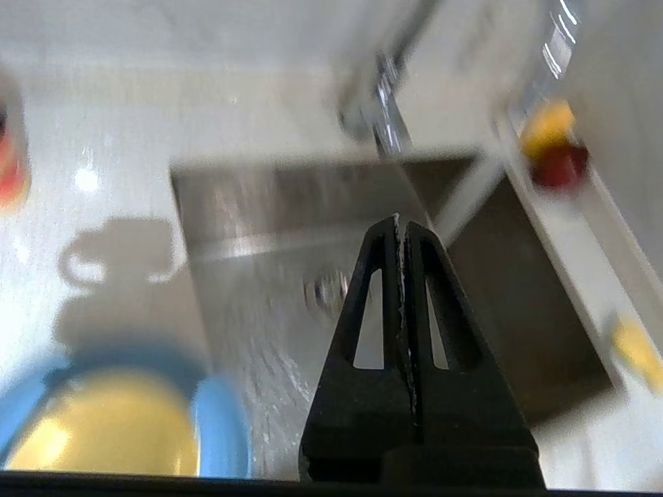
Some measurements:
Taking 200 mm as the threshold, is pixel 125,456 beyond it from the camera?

Yes.

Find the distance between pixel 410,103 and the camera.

708 mm.

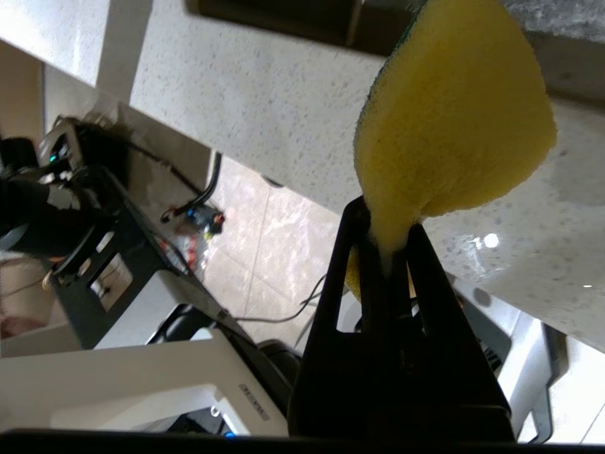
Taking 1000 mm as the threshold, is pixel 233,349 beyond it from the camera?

No.

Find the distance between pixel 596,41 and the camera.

328 mm.

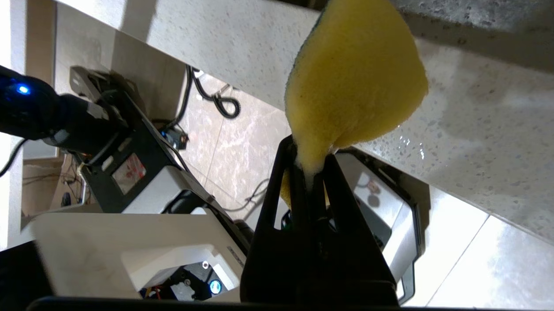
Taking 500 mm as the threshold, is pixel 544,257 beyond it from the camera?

Yes.

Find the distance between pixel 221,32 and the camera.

362 mm.

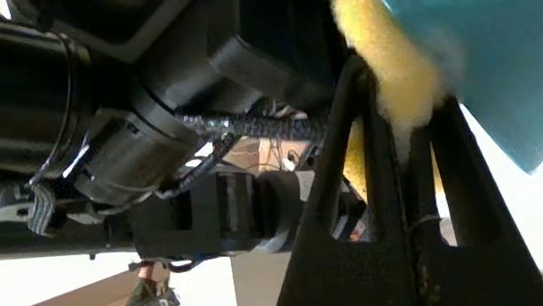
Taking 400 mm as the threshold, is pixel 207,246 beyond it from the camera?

Yes.

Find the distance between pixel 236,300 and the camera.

1675 mm.

